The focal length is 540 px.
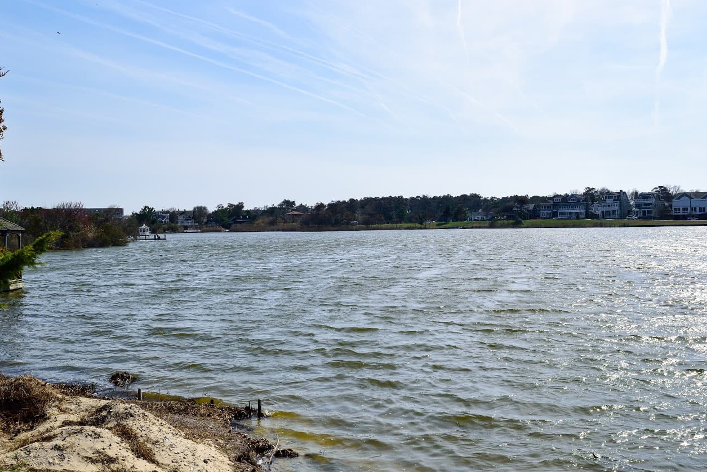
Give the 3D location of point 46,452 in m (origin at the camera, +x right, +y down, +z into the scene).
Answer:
(-3.73, 2.64, 6.66)

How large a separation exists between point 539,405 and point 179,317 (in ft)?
54.2

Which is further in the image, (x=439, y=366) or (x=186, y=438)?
(x=439, y=366)

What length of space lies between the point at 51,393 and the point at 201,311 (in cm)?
1558

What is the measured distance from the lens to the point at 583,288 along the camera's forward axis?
3061 cm

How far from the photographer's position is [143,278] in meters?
42.4

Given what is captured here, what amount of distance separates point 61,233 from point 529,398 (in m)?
20.4

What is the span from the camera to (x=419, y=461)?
8.70 meters

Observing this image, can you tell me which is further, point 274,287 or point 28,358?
point 274,287

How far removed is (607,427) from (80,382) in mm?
11719

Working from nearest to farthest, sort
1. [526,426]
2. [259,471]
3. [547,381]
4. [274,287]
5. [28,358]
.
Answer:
[259,471] → [526,426] → [547,381] → [28,358] → [274,287]

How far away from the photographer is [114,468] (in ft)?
21.6

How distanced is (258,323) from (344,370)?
806cm

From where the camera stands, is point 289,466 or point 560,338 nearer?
point 289,466

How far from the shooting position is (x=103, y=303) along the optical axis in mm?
28177

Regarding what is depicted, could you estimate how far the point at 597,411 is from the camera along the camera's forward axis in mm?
10874

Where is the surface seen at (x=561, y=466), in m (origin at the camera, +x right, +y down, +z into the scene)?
(3.32, 3.67, 8.51)

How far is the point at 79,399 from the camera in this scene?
9841mm

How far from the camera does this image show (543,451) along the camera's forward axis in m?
9.07

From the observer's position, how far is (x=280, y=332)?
1976 centimetres

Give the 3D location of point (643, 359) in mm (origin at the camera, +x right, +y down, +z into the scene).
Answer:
(8095, 3458, 14804)

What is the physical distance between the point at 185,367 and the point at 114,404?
6.32 metres

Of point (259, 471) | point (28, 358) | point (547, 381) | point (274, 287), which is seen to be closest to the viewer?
point (259, 471)
